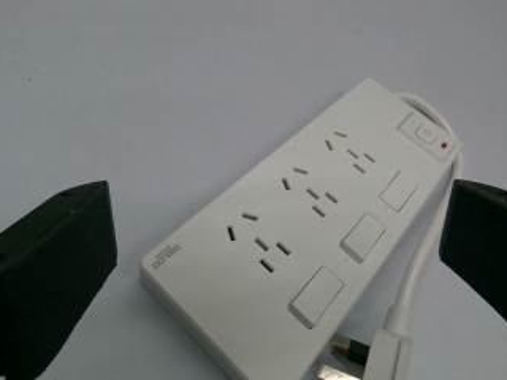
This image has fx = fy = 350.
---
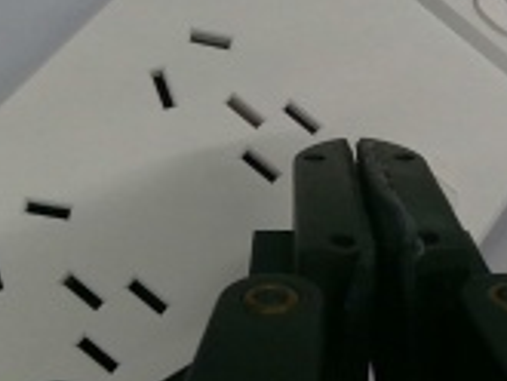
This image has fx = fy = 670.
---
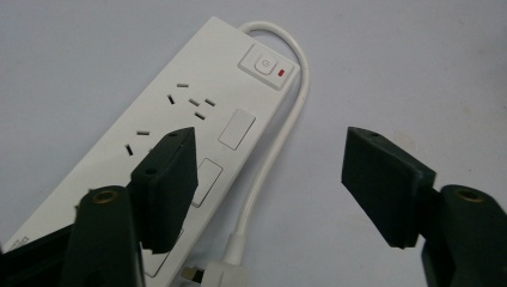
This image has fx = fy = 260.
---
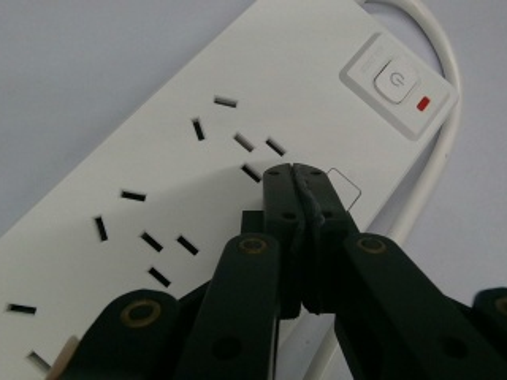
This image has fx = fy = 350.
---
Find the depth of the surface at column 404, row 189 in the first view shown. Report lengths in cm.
about 20.6 cm

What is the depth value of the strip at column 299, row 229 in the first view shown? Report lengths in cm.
about 17.8 cm

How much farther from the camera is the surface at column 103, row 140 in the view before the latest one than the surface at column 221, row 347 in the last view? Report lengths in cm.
11.1 cm

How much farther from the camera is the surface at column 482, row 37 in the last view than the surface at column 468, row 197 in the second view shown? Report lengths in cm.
3.9 cm

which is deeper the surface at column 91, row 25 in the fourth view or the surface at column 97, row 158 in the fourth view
the surface at column 91, row 25 in the fourth view

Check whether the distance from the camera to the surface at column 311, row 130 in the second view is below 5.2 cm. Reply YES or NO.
NO

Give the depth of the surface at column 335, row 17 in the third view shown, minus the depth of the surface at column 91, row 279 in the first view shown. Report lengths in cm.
18.1 cm

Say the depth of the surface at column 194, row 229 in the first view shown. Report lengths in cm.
about 16.8 cm

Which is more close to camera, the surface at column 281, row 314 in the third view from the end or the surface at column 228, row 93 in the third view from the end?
the surface at column 281, row 314 in the third view from the end

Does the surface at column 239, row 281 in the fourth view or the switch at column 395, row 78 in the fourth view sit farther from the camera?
the switch at column 395, row 78 in the fourth view

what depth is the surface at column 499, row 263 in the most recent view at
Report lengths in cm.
about 14.5 cm

